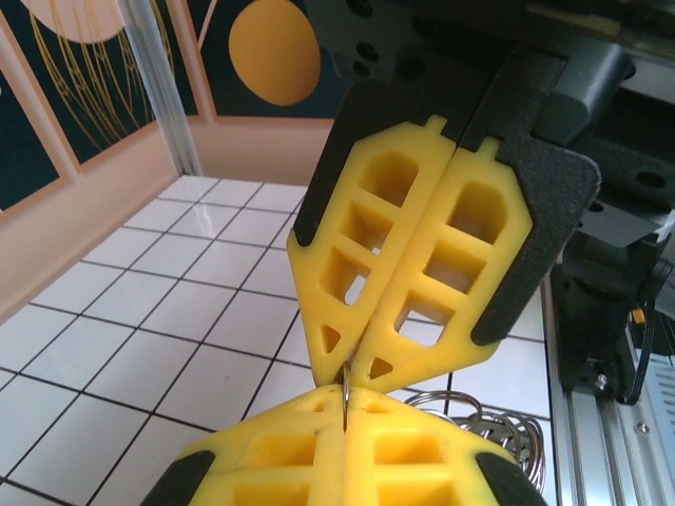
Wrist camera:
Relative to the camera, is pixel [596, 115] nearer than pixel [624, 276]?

Yes.

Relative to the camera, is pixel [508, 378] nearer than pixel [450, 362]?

No.

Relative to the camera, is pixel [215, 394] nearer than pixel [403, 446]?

No.

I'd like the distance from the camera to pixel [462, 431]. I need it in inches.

2.8 inches.

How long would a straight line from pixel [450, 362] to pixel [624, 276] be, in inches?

15.3 inches.

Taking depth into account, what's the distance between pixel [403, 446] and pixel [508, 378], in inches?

16.7 inches.

